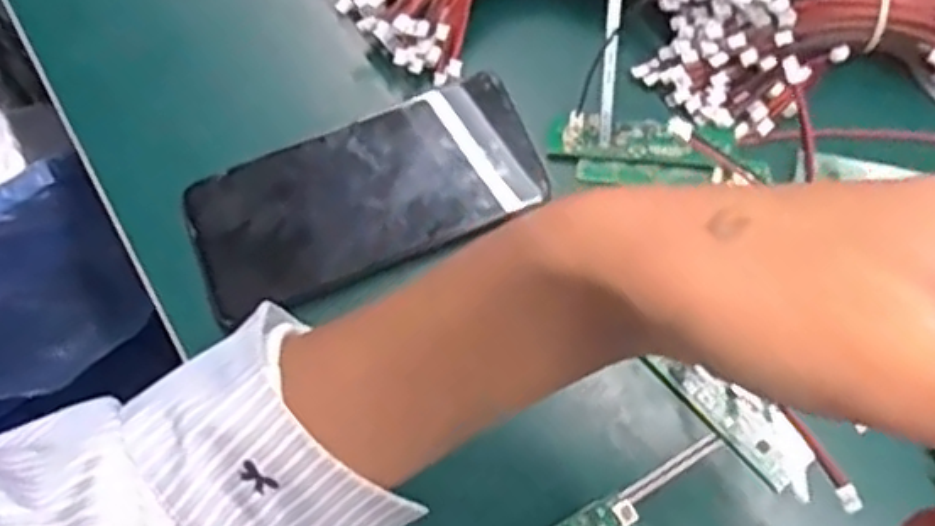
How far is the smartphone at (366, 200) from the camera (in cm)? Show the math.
Edges: (198, 263), (529, 133)
True size parallel to the image plane ≈ 16.1 cm
Size in pixels = sqrt((529 - 198)^2 + (263 - 133)^2) = 356 px
Focal length ≈ 950 px
Depth = focal length * true size / size in pixels = 950 * 16.1 / 356 = 43.0 cm
